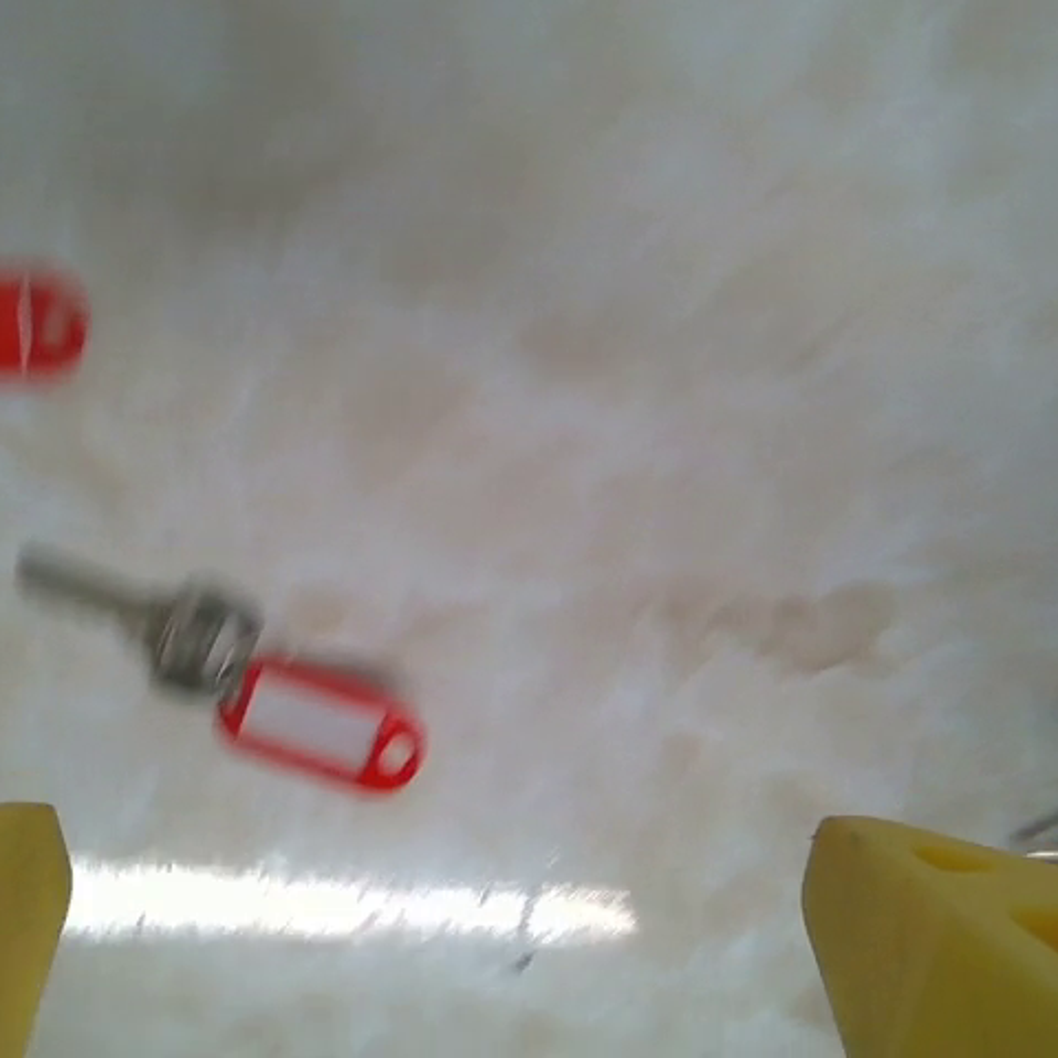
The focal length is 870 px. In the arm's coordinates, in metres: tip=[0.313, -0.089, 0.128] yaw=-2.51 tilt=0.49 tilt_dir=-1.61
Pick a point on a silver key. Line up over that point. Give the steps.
Silver key: at (197, 633)
Spot straight below the gripper: (281, 646)
Error right in the picture ≈ -0.018 m
Error up in the picture ≈ 0.004 m
Picture right, in the arm's axes = (cos(yaw), sin(yaw)) = (cos(-2.51), sin(-2.51)) = (-0.807, -0.590)
Picture up, in the arm's axes = (-sin(yaw), cos(yaw)) = (0.590, -0.807)
Move = error right · picture right + error up · picture up = -0.018 · (-0.807, -0.590) + 0.004 · (0.590, -0.807) = (0.017, 0.007) m
Goal = tip + move = (0.313, -0.089) + (0.017, 0.007) = (0.330, -0.082) m
Length of the move = √(0.017² + 0.007²) = 0.018 m
Lined up to begin with (within 0.02 m)? 0.018 < 0.02, so yes
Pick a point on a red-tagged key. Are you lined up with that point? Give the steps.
Red-tagged key: at (320, 721)
Spot straight below the gripper: (281, 646)
Error right in the picture ≈ 0.008 m
Error up in the picture ≈ -0.017 m
Picture right, in the arm's axes = (cos(yaw), sin(yaw)) = (cos(-2.51), sin(-2.51)) = (-0.807, -0.590)
Picture up, in the arm's axes = (-sin(yaw), cos(yaw)) = (0.590, -0.807)
Move = error right · picture right + error up · picture up = 0.008 · (-0.807, -0.590) + (-0.017) · (0.590, -0.807) = (-0.016, 0.009) m
Goal = tip + move = (0.313, -0.089) + (-0.016, 0.009) = (0.297, -0.080) m
Length of the move = √((-0.016)² + 0.009²) = 0.018 m
Lined up (within 0.02 m)? 0.018 < 0.02, so yes
